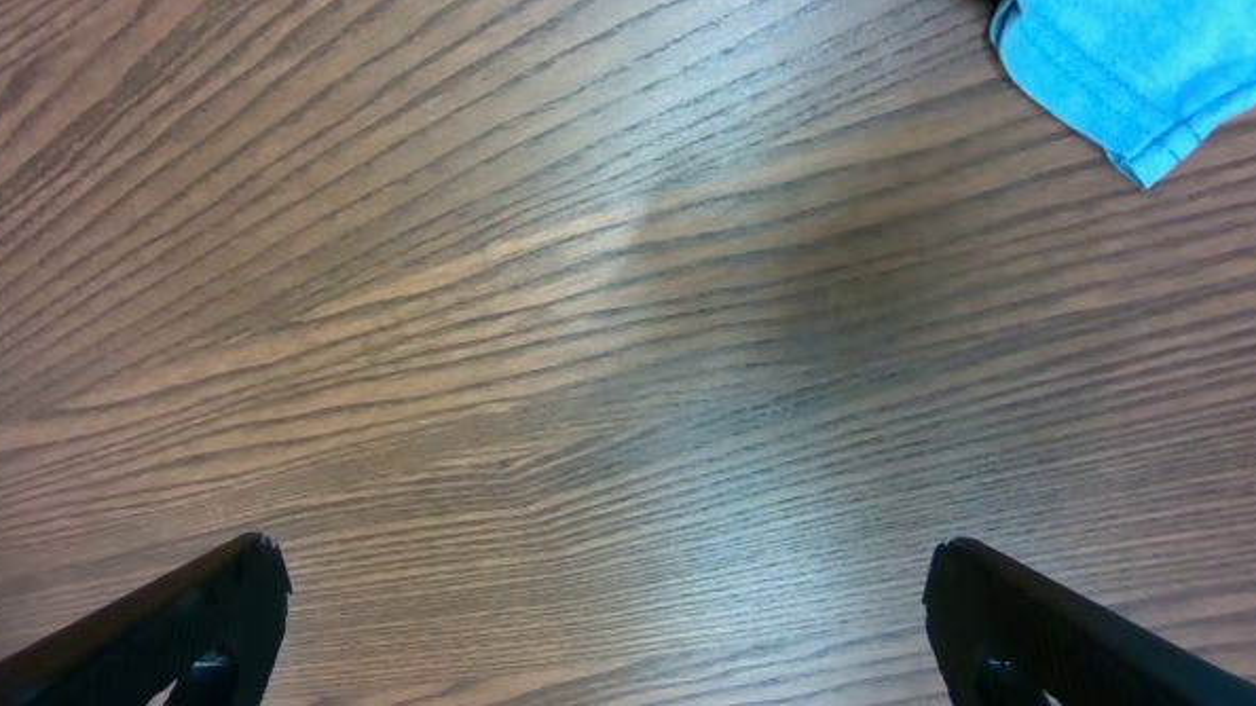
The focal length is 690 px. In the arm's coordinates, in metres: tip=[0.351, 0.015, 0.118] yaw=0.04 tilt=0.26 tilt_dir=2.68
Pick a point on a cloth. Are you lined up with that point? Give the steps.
Cloth: at (1140, 28)
Going straight down, the gripper lands at: (699, 315)
Offset right in the image: about 0.103 m
Offset up in the image: about 0.081 m
Image right, in the arm's axes = (cos(yaw), sin(yaw)) = (cos(0.04), sin(0.04)) = (0.999, 0.040)
Image up, in the arm's axes = (-sin(yaw), cos(yaw)) = (-0.040, 0.999)
Move = offset right * image right + offset up * image up = 0.103 * (0.999, 0.040) + 0.081 * (-0.040, 0.999) = (0.100, 0.085) m
Target = tip + move = (0.351, 0.015) + (0.100, 0.085) = (0.451, 0.100) m
Length of the move = sqrt(0.100^2 + 0.085^2) = 0.131 m
Lined up (within 0.02 m)? 0.131 >= 0.02, so no
